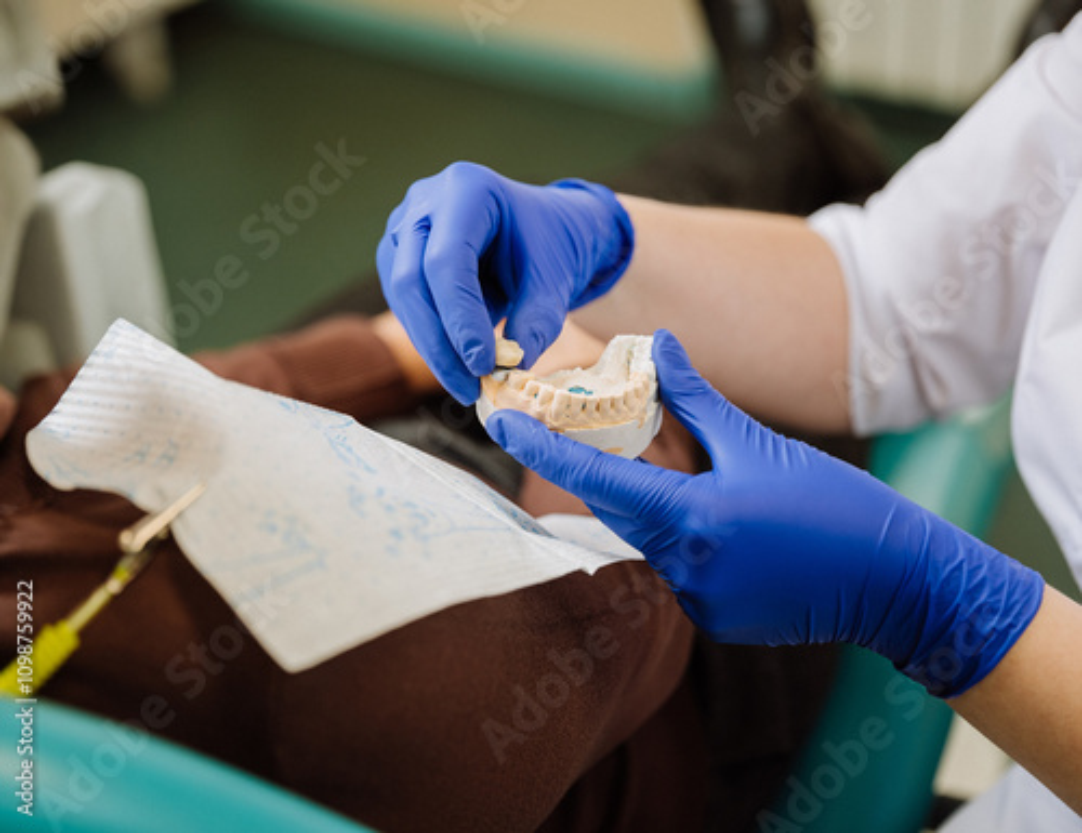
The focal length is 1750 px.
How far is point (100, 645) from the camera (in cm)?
65.1
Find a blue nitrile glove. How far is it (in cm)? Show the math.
Location: (795, 539)
Endpoints: (496, 414), (1015, 639)
Apparent span = sqrt((1015 - 496)^2 + (639 - 414)^2) = 566 px
Real span: about 20.2 cm
Distance from the camera = focal length * real span / apparent span = 1750 * 20.2 / 566 = 62.5 cm
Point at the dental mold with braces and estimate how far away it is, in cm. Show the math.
Location: (583, 394)
Endpoints: (481, 386), (656, 403)
Apparent span = sqrt((656 - 481)^2 + (403 - 386)^2) = 176 px
Real span: about 6.5 cm
Distance from the camera = focal length * real span / apparent span = 1750 * 6.5 / 176 = 64.6 cm
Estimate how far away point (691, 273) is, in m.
0.807
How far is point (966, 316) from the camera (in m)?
0.835
